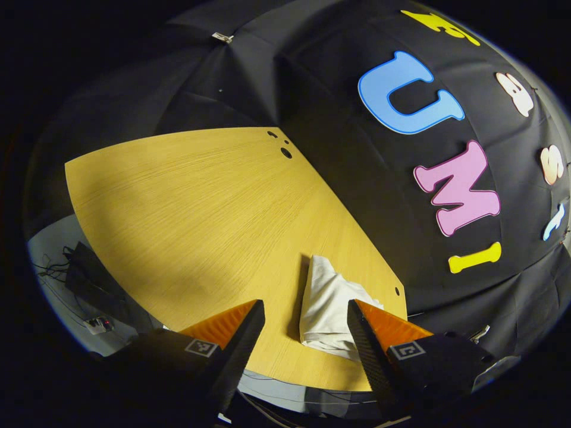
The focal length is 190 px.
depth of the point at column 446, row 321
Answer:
63.0cm
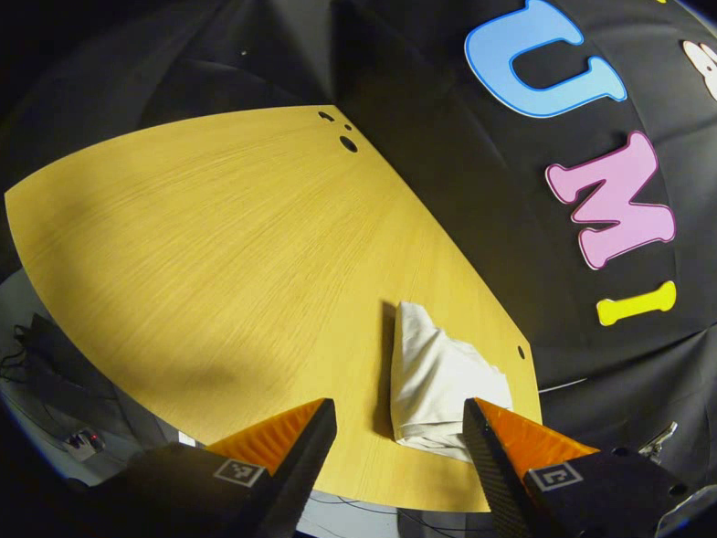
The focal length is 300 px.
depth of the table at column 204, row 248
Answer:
25.3cm
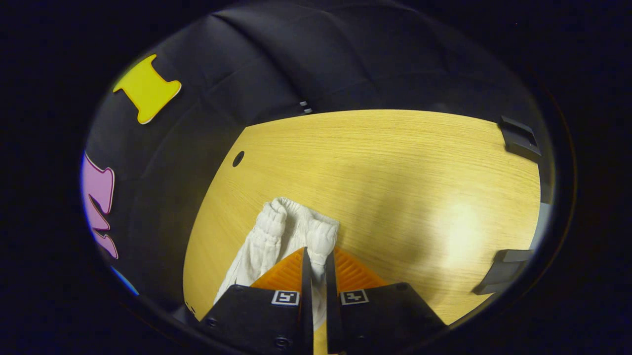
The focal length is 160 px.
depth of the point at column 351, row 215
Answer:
17.6cm
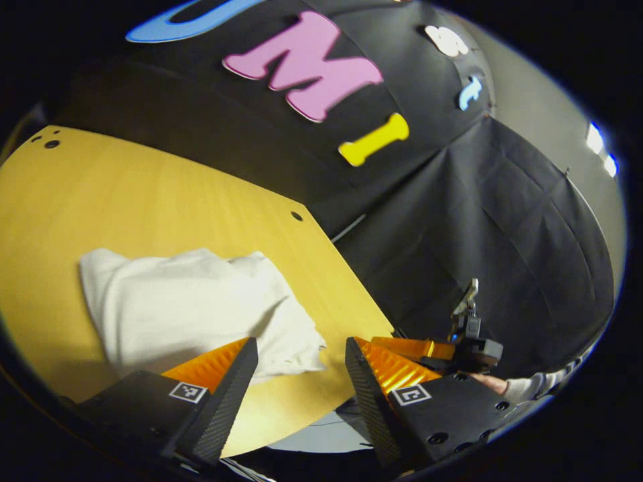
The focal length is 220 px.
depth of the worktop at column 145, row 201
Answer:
29.8cm
